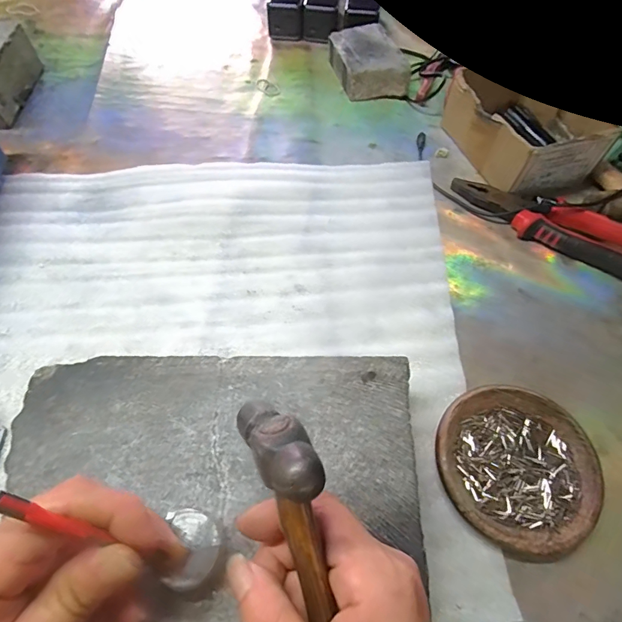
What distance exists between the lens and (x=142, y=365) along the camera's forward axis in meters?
0.27

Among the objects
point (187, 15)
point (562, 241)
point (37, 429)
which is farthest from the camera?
point (187, 15)

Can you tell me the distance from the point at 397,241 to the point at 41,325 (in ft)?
1.12

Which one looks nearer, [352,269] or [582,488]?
[582,488]

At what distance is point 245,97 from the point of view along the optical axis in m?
0.55

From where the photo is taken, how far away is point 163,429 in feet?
0.81

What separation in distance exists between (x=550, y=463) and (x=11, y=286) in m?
0.48

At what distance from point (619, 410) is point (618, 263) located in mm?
148

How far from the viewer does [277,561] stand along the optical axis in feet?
0.61

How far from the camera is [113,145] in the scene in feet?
1.57

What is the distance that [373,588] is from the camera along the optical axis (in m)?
0.15

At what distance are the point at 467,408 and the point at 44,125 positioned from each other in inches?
23.16

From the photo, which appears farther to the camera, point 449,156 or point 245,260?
point 449,156

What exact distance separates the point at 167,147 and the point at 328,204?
0.22 meters

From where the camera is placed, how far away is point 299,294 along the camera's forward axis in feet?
1.22

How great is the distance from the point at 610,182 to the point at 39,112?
27.91 inches

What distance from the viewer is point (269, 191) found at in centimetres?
43.0

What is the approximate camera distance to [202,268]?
38.6 centimetres

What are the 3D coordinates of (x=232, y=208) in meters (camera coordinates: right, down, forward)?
(-0.082, -0.107, 0.416)

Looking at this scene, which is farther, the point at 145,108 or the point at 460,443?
the point at 145,108

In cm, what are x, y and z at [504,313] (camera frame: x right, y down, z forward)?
(18.1, 0.3, 37.2)

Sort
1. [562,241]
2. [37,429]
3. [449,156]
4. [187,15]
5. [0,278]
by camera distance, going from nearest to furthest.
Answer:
[37,429] < [0,278] < [562,241] < [449,156] < [187,15]

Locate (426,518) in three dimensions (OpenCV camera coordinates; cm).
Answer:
(8.0, 14.4, 27.7)
